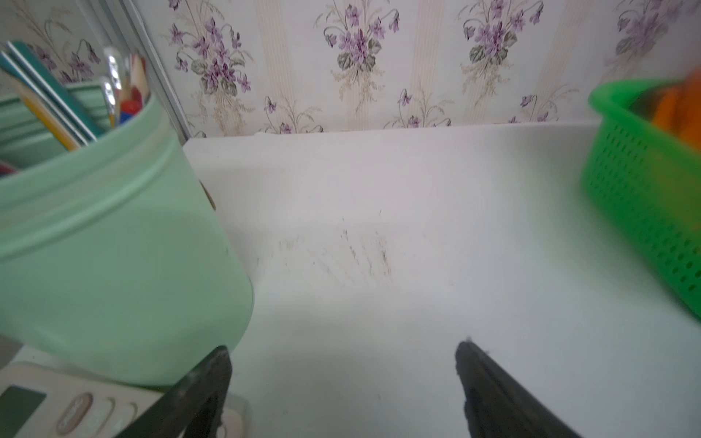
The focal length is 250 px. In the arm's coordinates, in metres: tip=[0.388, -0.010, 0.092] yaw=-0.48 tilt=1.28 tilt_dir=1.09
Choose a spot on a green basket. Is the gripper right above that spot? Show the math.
Green basket: pixel (626, 181)
Where the gripper would land: (347, 409)
Offset right in the image ~ 0.263 m
Offset up in the image ~ 0.151 m
Image right, in the arm's axes = (cos(yaw), sin(yaw)) = (cos(-0.48), sin(-0.48)) = (0.887, -0.462)
Image up, in the arm's axes = (-sin(yaw), cos(yaw)) = (0.462, 0.887)
Move = offset right * image right + offset up * image up = 0.263 * (0.887, -0.462) + 0.151 * (0.462, 0.887) = (0.303, 0.012) m
New position = tip + move = (0.388, -0.010) + (0.303, 0.012) = (0.691, 0.002) m
Distance to move = sqrt(0.303**2 + 0.012**2) = 0.303 m
Lined up (within 0.02 m)? 0.303 >= 0.02, so no
